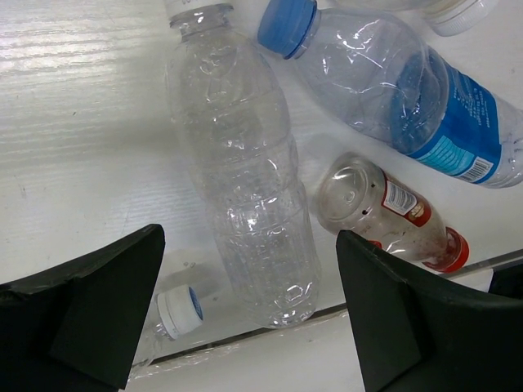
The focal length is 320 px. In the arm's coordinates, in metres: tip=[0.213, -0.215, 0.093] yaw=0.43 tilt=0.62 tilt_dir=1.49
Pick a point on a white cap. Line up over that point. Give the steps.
White cap: at (178, 305)
Going straight down, the gripper lands at: (214, 184)
Gap right in the picture: about -0.034 m
Gap up in the picture: about -0.068 m
Picture right, in the arm's axes = (cos(yaw), sin(yaw)) = (cos(0.43), sin(0.43)) = (0.909, 0.417)
Picture up, in the arm's axes = (-sin(yaw), cos(yaw)) = (-0.417, 0.909)
Move = gap right * picture right + gap up * picture up = -0.034 * (0.909, 0.417) + (-0.068) * (-0.417, 0.909) = (-0.003, -0.076) m
Target = tip + move = (0.213, -0.215) + (-0.003, -0.076) = (0.210, -0.291) m
Distance to move = sqrt((-0.003)^2 + (-0.076)^2) = 0.076 m
Lined up already (within 0.02 m)? 0.076 >= 0.02, so no
